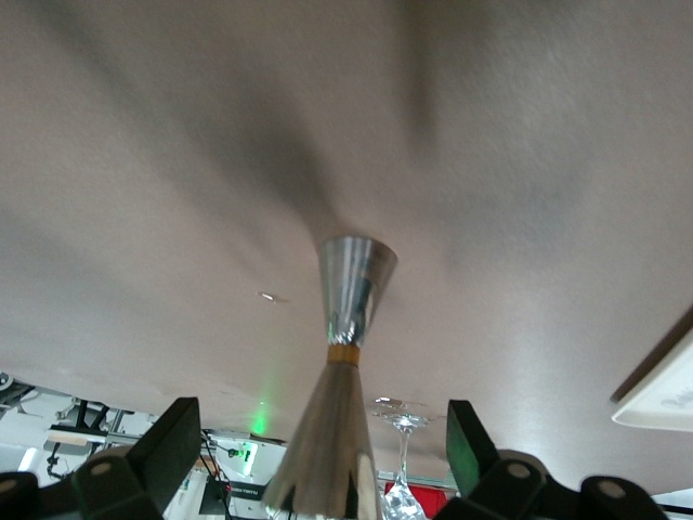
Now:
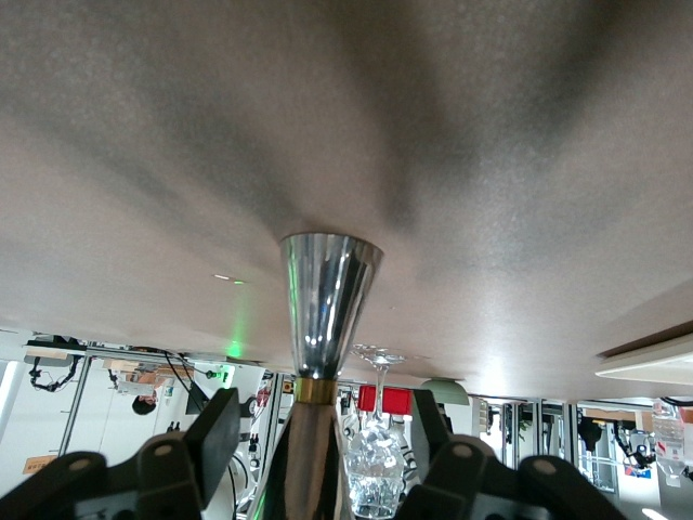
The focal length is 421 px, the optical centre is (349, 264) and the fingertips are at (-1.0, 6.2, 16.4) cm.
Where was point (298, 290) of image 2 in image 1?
[331, 280]
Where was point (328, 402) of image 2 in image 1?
[354, 364]
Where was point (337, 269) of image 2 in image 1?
[362, 263]
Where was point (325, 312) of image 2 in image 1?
[351, 292]
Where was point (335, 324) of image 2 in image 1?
[358, 301]
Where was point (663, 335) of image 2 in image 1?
[669, 339]
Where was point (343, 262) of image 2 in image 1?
[367, 259]
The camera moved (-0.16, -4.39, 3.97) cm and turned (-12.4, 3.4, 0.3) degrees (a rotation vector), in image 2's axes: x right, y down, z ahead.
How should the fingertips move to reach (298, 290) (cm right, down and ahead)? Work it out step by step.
Same point in image 1: (331, 280)
Lens distortion: small
With the camera's turn undone = (331, 280) rotated by (12.4, -3.4, -0.3) degrees = (305, 188)
Disparity in y = 188 - 290 = -102 px
Pixels from centre = 188 - 264 = -76 px
Depth = (focal length * move down - pixels from centre * move ahead) / disparity = (421 * (-4.39) - (-76) * 3.97) / (-102) = (-1848.19 - (-301.72)) / (-102) = -1546.47 / (-102) = 15.2 cm
Right of the camera = (x - centre x) * depth / focal length = (298 - 349) * 15.2 / 421 = -1.8 cm
Down from the camera = (y - centre y) * depth / focal length = (290 - 264) * 15.2 / 421 = 0.9 cm
Offset = (right, down, depth) - fingertips = (-1.8, 0.9, 15.2) - (-1.0, 6.2, 16.4) = (-0.8, -5.3, -1.2) cm
Between the fingers? no
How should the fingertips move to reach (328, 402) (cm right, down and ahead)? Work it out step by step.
Same point in image 1: (354, 364)
Lens distortion: small
With the camera's turn undone = (354, 364) rotated by (12.4, -3.4, -0.3) degrees = (329, 271)
Disparity in y = 271 - 402 = -131 px
Pixels from centre = 271 - 264 = 7 px
Depth = (focal length * move down - pixels from centre * move ahead) / disparity = (421 * (-4.39) - 7 * 3.97) / (-131) = (-1848.19 - 27.79) / (-131) = -1875.98 / (-131) = 14.3 cm
Right of the camera = (x - centre x) * depth / focal length = (328 - 349) * 14.3 / 421 = -0.7 cm
Down from the camera = (y - centre y) * depth / focal length = (402 - 264) * 14.3 / 421 = 4.7 cm
Offset = (right, down, depth) - fingertips = (-0.7, 4.7, 14.3) - (-1.0, 6.2, 16.4) = (0.3, -1.5, -2.1) cm
Between the fingers? maybe
